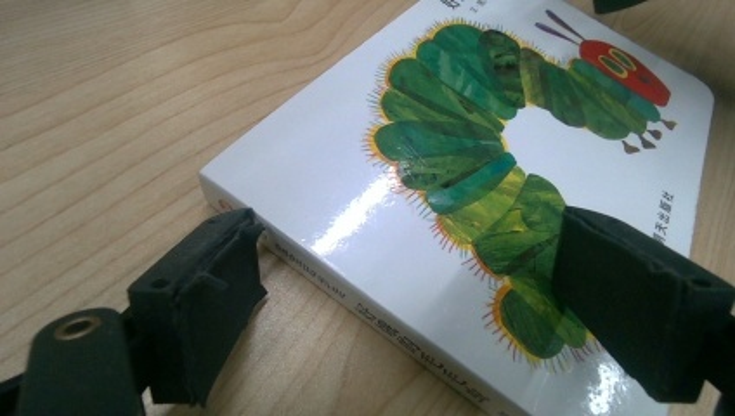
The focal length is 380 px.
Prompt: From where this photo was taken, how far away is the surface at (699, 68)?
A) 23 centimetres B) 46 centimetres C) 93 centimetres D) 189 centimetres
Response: A) 23 centimetres

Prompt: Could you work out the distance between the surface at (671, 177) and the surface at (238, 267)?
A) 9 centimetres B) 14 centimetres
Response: B) 14 centimetres

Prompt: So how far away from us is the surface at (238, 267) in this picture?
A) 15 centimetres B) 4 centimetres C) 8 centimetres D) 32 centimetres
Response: C) 8 centimetres

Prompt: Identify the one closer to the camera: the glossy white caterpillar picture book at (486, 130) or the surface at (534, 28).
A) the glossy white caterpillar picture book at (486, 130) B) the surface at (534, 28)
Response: A) the glossy white caterpillar picture book at (486, 130)

